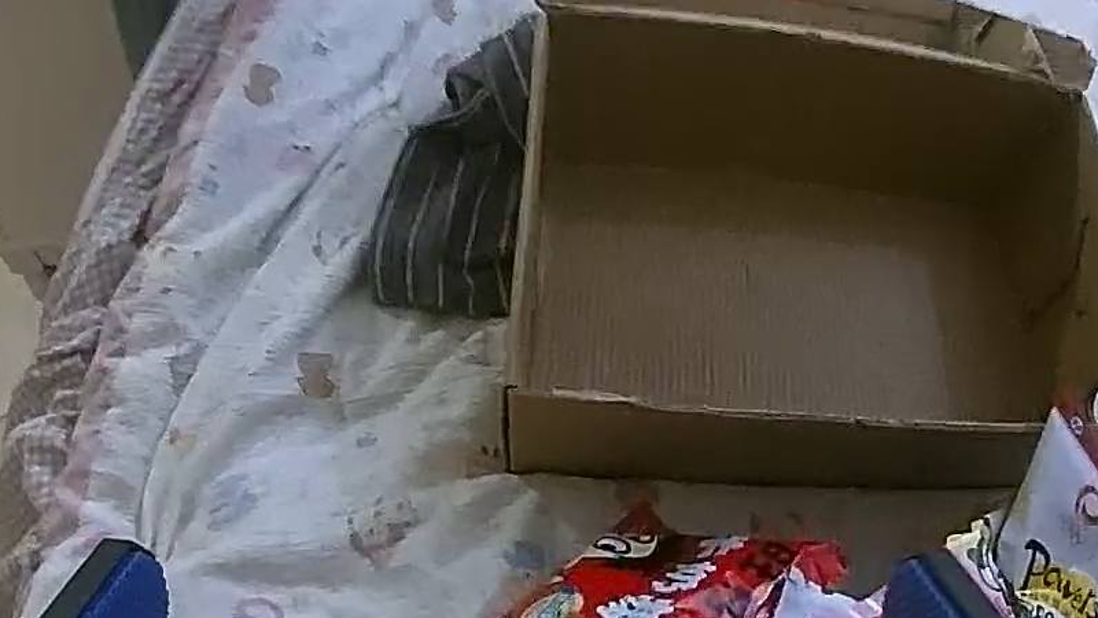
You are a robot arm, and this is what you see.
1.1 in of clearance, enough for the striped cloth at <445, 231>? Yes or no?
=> no
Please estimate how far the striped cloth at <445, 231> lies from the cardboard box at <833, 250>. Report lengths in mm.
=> They're about 201 mm apart.
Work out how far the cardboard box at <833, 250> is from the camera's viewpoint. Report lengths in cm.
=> The cardboard box at <833, 250> sits about 42.3 cm away.
